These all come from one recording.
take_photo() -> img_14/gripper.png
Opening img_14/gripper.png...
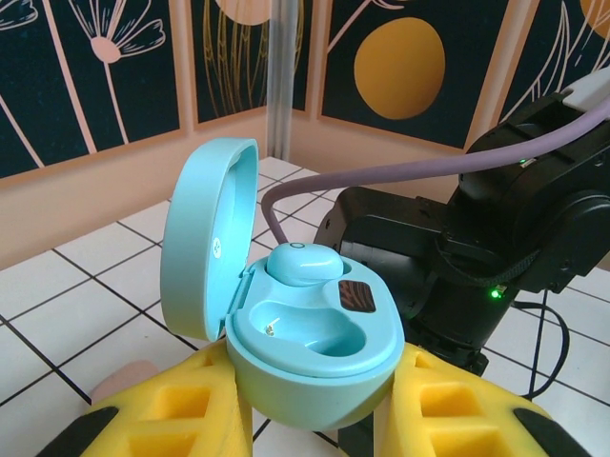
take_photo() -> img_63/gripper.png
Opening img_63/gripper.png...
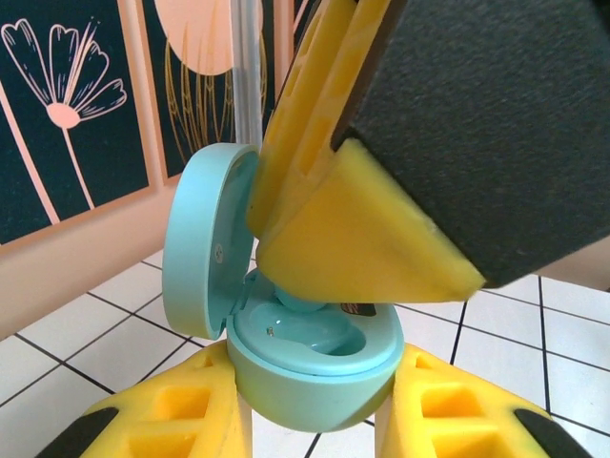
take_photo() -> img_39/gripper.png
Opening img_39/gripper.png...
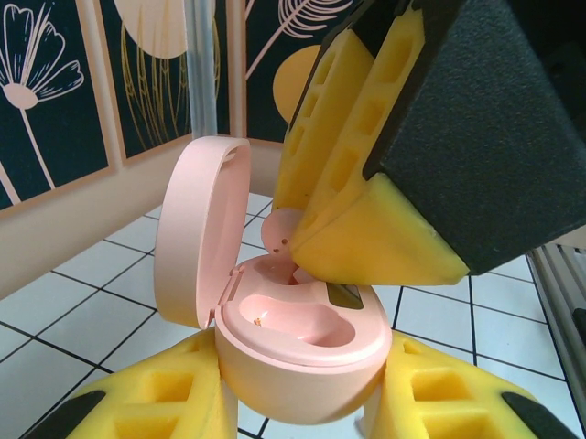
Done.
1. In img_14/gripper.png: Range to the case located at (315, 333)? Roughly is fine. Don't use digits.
Nine centimetres
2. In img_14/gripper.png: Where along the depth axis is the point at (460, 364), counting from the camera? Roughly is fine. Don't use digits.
Twenty-three centimetres
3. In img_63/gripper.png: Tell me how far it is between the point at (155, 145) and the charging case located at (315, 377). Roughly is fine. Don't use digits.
Sixty-four centimetres
